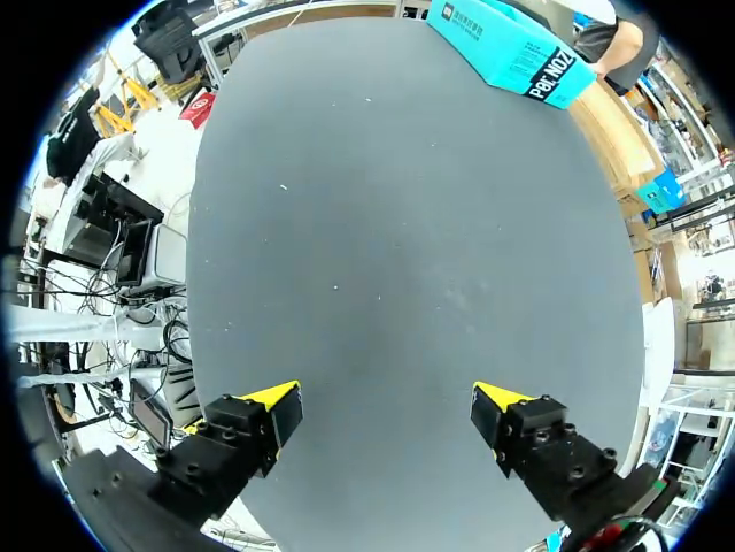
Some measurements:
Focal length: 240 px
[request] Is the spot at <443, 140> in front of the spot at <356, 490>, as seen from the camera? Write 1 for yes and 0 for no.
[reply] 0
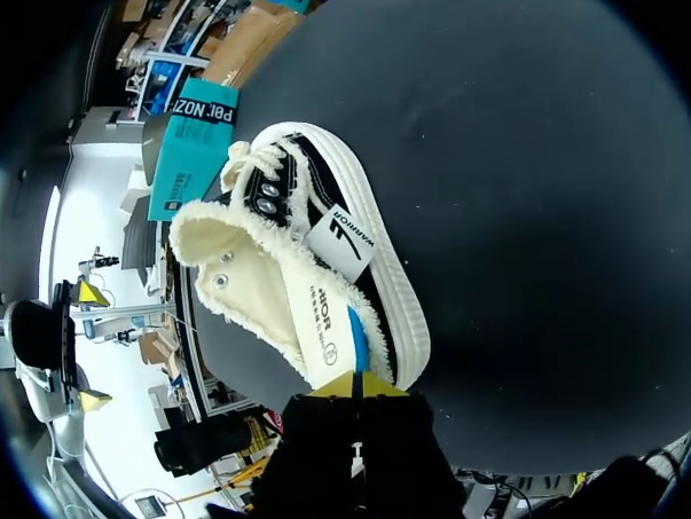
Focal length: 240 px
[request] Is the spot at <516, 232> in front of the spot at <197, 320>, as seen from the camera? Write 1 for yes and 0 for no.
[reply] 1
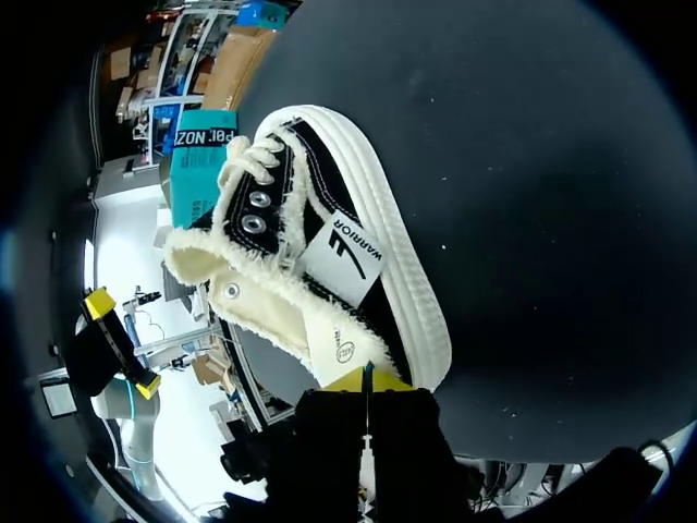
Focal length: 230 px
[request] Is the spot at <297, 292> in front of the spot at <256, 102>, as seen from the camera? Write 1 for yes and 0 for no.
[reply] 1
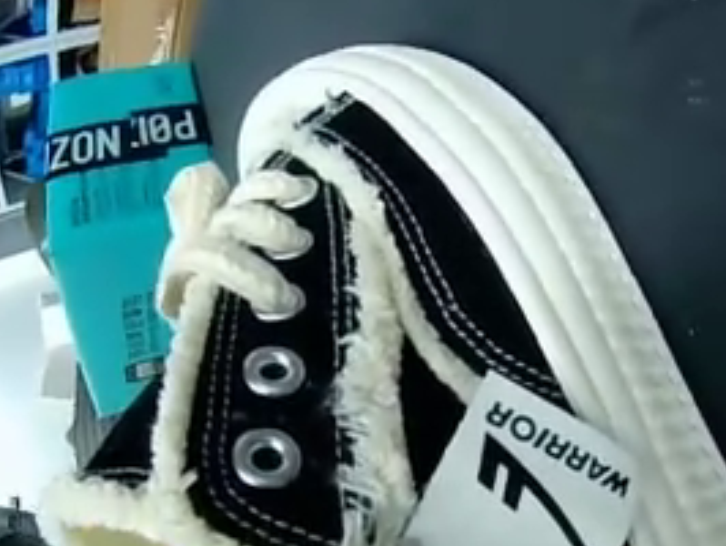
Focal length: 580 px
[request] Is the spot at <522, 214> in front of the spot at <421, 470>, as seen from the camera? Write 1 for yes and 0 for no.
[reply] 0
